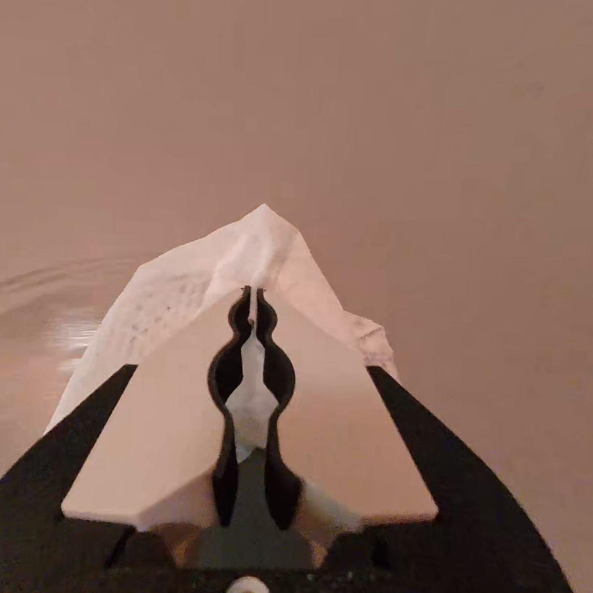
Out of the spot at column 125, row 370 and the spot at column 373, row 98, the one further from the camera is the spot at column 373, row 98.
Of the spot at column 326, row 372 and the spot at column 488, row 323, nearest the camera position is the spot at column 326, row 372.
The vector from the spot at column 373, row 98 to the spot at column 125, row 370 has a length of 17cm.
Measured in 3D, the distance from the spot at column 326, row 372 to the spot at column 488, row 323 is 11cm.
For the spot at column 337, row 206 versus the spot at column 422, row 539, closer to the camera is the spot at column 422, row 539.
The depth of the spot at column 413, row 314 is 17cm.
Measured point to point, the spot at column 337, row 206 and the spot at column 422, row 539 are 14cm apart.
